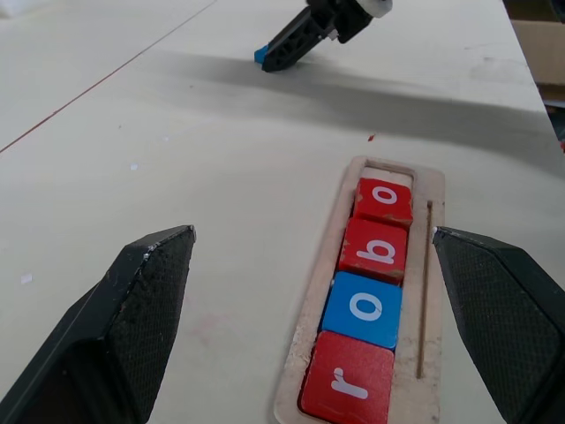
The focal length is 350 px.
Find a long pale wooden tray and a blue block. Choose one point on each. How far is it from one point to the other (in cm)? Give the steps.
Long pale wooden tray: at (415, 397), depth ≈ 13.0 cm
Blue block: at (364, 305), depth ≈ 15.3 cm
Difference in the image plane ≈ 3.2 cm
Depth difference = 15.3 - 13.0 = 2.3 cm
Total distance = √(difference in the image plane² + depth difference²) = √(3.2² + 2.3²) = 3.9 cm
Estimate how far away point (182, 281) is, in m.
0.095
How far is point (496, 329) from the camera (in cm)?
7.4
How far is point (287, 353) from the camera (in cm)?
14.9
